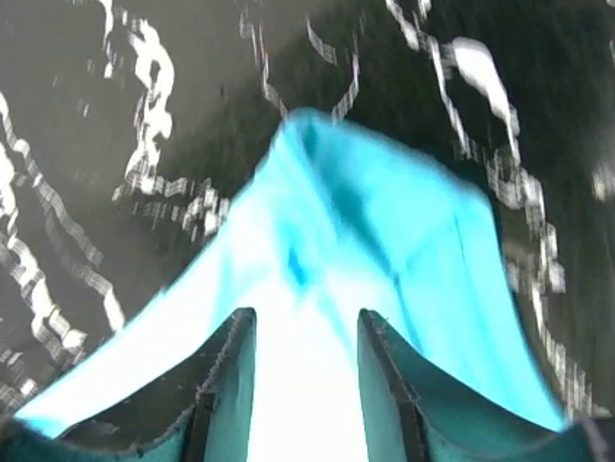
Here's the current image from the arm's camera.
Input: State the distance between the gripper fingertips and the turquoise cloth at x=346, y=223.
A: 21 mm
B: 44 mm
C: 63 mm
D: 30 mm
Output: C
